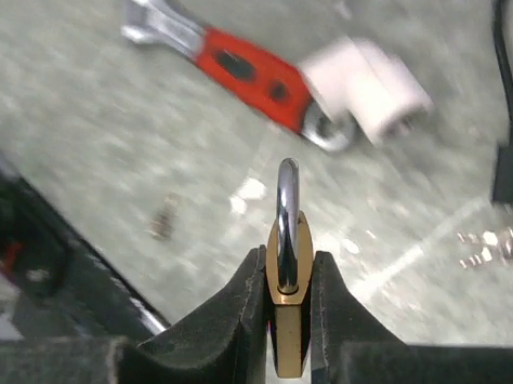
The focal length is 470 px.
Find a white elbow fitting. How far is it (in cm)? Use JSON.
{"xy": [362, 82], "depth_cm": 23.9}
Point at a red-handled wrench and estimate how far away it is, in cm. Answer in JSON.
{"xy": [253, 74], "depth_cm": 29.9}
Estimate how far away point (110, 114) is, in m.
0.39
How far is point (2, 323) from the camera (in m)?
0.47
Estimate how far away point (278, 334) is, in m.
0.12
